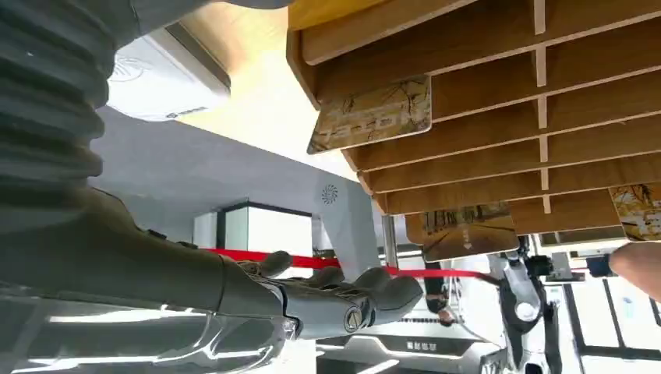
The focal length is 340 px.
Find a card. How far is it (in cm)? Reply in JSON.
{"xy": [382, 114], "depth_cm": 14.7}
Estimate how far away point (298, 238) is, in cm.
406.8
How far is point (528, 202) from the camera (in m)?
0.233
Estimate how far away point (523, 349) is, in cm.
159.3
